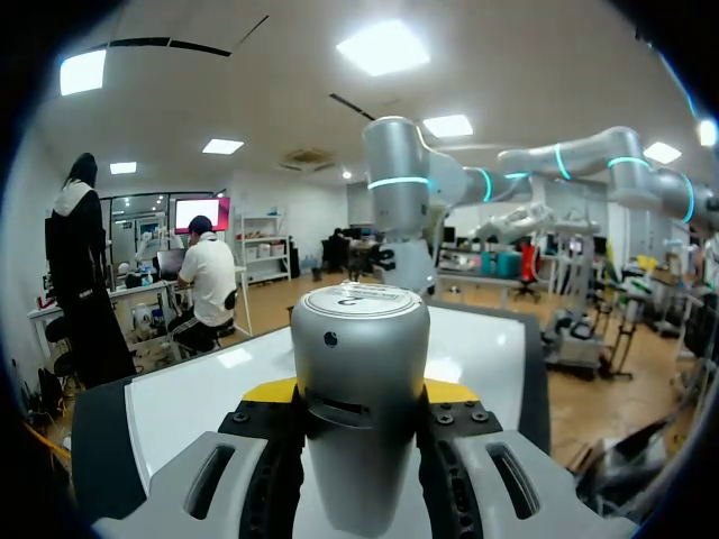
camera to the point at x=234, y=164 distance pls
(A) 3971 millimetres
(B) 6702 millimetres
(A) 3971 millimetres

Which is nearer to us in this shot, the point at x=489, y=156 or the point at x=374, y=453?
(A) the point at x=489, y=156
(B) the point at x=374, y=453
(B) the point at x=374, y=453

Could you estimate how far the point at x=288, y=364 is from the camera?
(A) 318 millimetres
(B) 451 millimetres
(B) 451 millimetres

